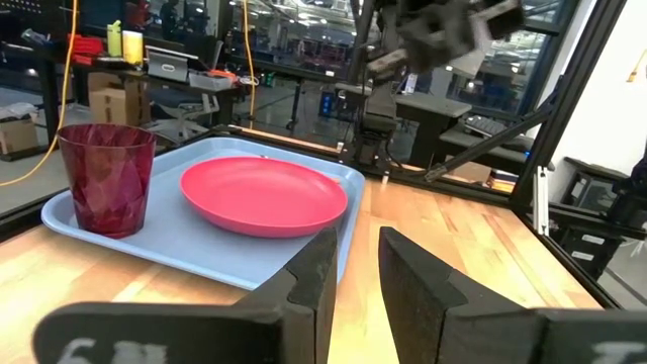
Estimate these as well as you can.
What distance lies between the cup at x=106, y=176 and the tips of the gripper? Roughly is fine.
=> Approximately 34cm
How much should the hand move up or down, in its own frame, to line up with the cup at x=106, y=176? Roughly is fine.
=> Down: 5cm
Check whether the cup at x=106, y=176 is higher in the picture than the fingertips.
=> Yes
